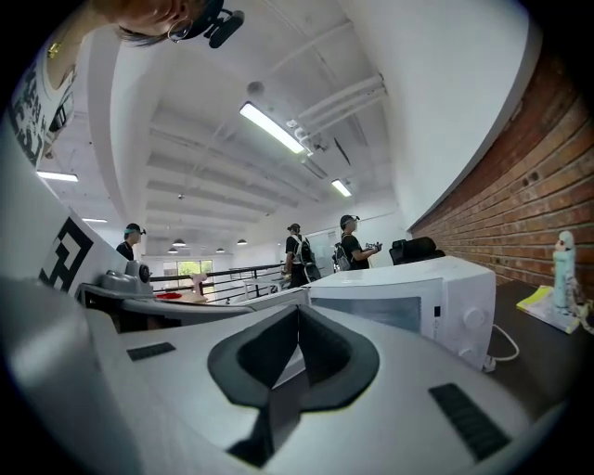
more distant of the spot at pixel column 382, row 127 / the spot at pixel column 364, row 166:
the spot at pixel column 364, row 166
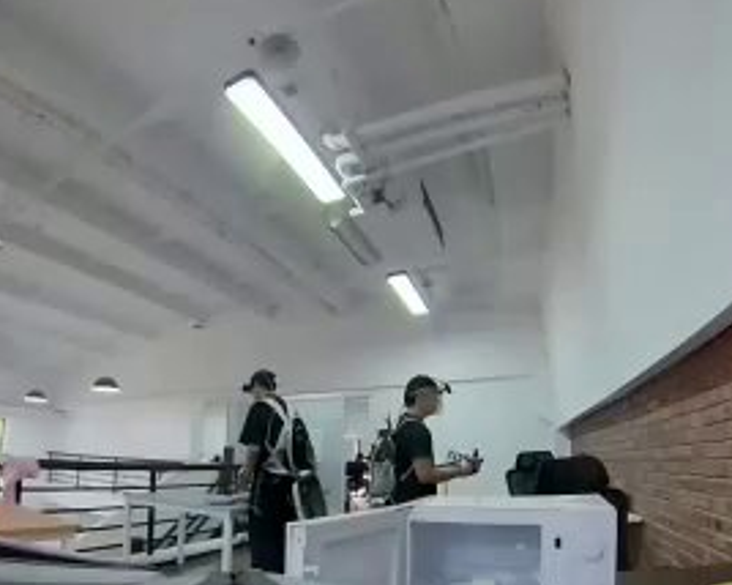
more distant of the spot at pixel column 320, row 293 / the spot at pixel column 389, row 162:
the spot at pixel column 320, row 293
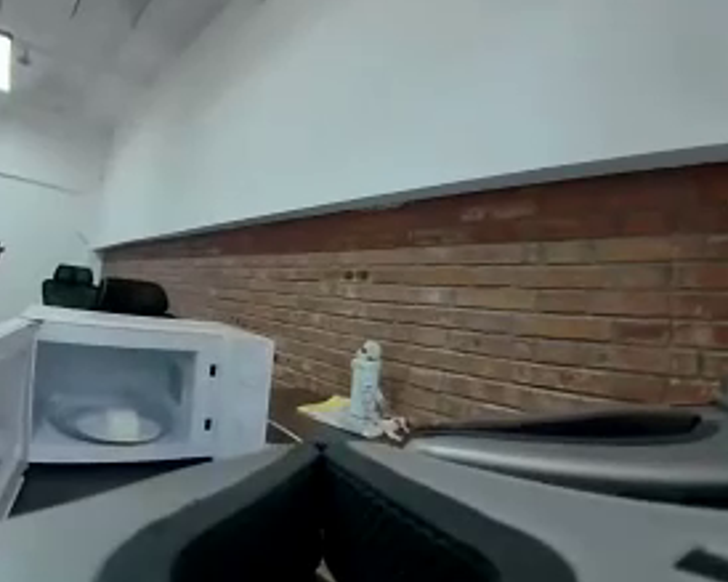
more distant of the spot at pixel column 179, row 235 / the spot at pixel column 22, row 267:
the spot at pixel column 22, row 267
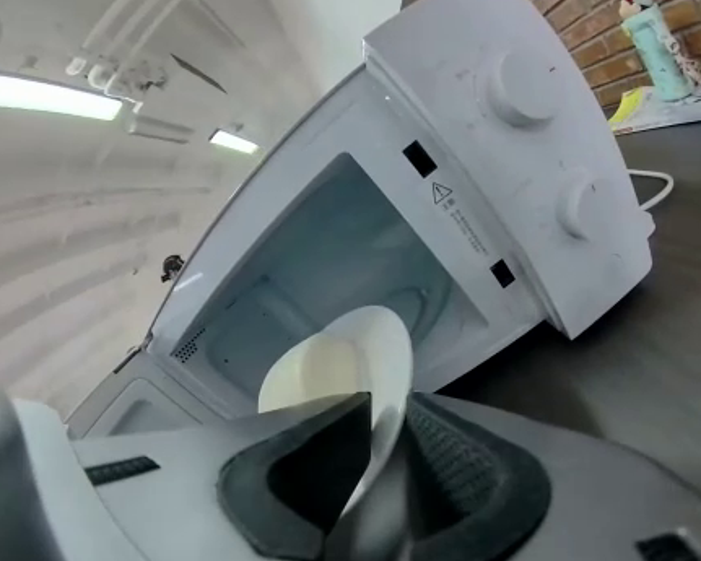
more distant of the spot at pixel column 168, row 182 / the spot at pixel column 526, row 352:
the spot at pixel column 168, row 182
